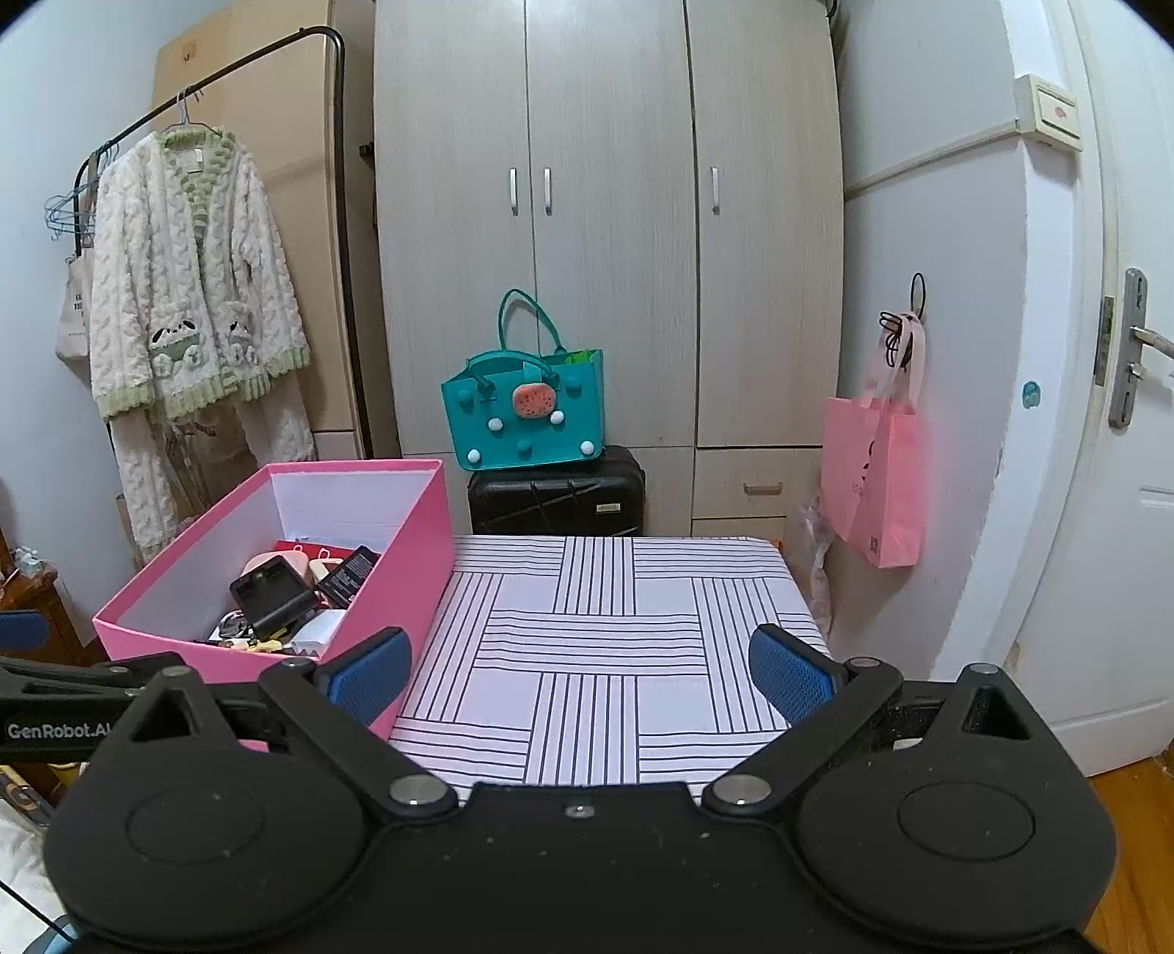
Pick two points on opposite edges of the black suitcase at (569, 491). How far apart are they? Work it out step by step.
Physical size ~ 35.6 cm
Opposite edges: (468, 494), (644, 490)
Apparent size = sqrt((644 - 468)**2 + (494 - 490)**2) = 176 px
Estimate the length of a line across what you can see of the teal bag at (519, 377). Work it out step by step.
Physical size ~ 31.6 cm
Opposite edges: (442, 384), (602, 370)
Apparent size = sqrt((602 - 442)**2 + (384 - 370)**2) = 161 px
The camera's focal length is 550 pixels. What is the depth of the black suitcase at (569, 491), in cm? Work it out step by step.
Depth = focal length * physical size / apparent size = 550 * 35.6 / 176 = 111.2 cm
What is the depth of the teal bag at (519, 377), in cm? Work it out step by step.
Depth = focal length * physical size / apparent size = 550 * 31.6 / 161 = 108.0 cm
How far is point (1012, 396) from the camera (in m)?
0.542
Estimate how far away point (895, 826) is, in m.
0.045
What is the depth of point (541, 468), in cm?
113.2
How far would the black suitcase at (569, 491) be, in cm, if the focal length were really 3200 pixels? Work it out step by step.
Depth = focal length * physical size / apparent size = 3200 * 35.6 / 176 = 647.3 cm
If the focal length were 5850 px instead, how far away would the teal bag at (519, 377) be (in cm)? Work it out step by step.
Depth = focal length * physical size / apparent size = 5850 * 31.6 / 161 = 1148.2 cm
